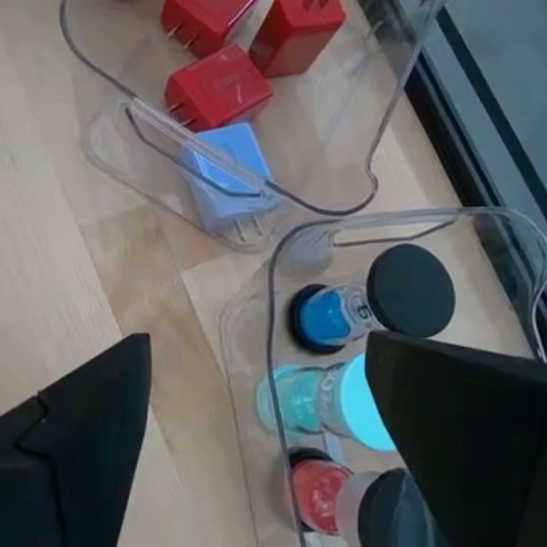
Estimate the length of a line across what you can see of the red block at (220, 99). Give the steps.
Actual size ≈ 4.5 cm
Edges: (200, 61), (232, 122)
Apparent size = √((232 − 200)² + (122 − 61)²) = 69 px
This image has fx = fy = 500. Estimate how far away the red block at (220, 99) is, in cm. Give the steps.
Distance = focal length × actual size / apparent size = 500 × 4.5 / 69 = 32.6 cm
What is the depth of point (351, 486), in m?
0.22
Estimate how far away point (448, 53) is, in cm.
167.8
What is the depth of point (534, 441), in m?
0.06
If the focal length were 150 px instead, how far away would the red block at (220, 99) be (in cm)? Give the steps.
Distance = focal length × actual size / apparent size = 150 × 4.5 / 69 = 9.8 cm
